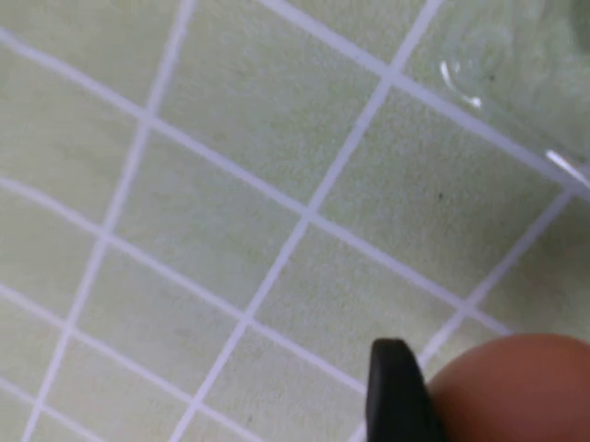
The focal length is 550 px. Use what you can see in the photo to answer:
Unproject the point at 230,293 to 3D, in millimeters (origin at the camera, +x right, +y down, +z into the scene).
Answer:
(-17, 20, 169)

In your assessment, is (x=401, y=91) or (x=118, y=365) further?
(x=118, y=365)

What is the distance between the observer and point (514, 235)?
0.464 ft

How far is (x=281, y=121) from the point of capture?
142 millimetres

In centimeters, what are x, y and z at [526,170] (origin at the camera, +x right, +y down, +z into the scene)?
(5.7, -1.4, 13.4)

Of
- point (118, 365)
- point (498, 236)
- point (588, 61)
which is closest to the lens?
point (588, 61)

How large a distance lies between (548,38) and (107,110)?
11.0 centimetres

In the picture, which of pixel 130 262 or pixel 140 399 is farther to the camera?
pixel 140 399

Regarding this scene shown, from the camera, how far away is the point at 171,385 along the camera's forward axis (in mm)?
192

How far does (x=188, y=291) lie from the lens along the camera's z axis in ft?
0.566

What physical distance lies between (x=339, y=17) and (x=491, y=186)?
0.055 m

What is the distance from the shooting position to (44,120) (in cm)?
15.8

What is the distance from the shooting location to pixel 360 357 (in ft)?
0.553

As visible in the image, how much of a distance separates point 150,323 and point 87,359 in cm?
3.2

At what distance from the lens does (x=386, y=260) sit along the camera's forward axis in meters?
0.152

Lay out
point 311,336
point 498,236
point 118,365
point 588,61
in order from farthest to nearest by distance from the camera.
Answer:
point 118,365 → point 311,336 → point 498,236 → point 588,61

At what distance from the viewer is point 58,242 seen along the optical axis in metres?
0.176

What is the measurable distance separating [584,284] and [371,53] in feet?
0.262

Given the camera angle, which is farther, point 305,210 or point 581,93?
point 305,210

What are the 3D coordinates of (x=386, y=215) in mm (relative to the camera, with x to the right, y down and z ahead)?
(26, -3, 147)

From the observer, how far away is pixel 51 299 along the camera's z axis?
18.7cm

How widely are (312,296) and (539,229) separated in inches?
2.49

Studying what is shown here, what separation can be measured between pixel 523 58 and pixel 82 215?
0.127 metres
